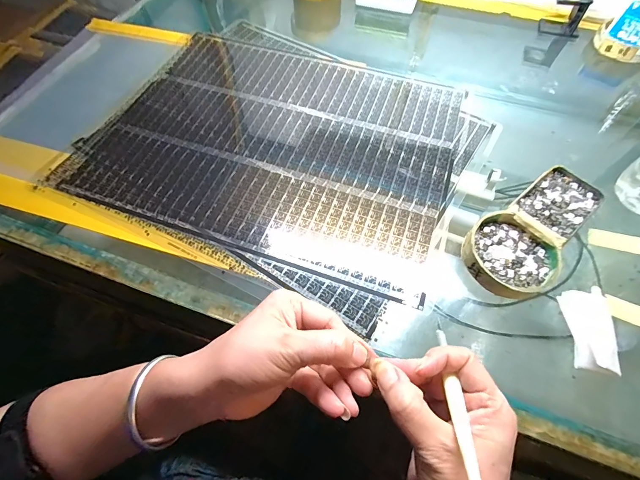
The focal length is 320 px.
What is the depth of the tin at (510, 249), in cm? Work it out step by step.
Endpoints: (473, 225), (551, 285)
Real size ≈ 9.5 cm
Apparent size = √((551 - 473)² + (285 - 225)²) = 98 px
Depth = focal length × real size / apparent size = 320 × 9.5 / 98 = 31.0 cm
